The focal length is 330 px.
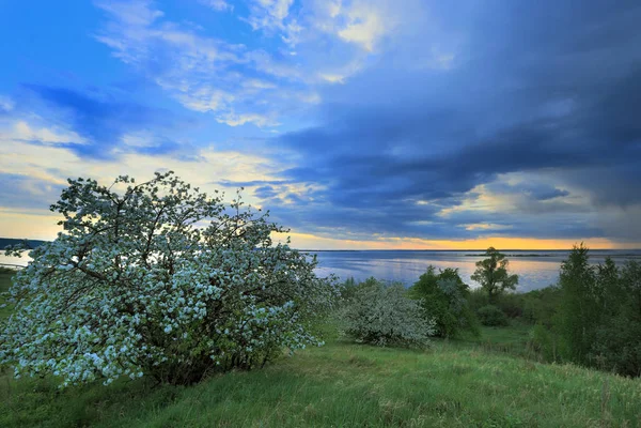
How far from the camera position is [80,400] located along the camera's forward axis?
9.18 m

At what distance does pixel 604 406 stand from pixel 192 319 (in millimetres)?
9451

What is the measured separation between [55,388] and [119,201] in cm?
649

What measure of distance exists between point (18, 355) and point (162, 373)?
3341mm

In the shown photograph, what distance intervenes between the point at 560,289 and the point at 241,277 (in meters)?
57.1

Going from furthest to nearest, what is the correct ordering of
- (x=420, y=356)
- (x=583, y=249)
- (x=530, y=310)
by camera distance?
(x=530, y=310), (x=583, y=249), (x=420, y=356)

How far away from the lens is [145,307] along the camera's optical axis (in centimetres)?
798

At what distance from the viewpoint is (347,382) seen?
9.01 metres

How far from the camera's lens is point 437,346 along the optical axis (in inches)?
1176

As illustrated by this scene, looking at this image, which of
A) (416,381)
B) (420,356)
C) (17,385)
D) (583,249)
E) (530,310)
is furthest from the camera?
(530,310)

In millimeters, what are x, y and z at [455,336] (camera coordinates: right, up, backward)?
(18997, -17195, -46469)

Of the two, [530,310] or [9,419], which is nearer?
[9,419]

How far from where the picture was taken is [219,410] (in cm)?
706

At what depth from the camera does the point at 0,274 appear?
147 ft

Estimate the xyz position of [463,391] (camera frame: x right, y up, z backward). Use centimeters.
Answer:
(358, -444, -830)

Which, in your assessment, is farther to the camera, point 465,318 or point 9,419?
point 465,318

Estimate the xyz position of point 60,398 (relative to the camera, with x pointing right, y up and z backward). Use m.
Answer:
(-7.69, -5.45, -9.77)

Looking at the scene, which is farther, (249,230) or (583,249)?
(583,249)

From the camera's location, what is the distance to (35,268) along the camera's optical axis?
735cm

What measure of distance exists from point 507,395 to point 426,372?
2.80m

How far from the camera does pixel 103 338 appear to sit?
7.61m

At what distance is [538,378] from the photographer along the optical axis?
9.94m

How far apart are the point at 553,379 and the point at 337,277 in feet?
24.0
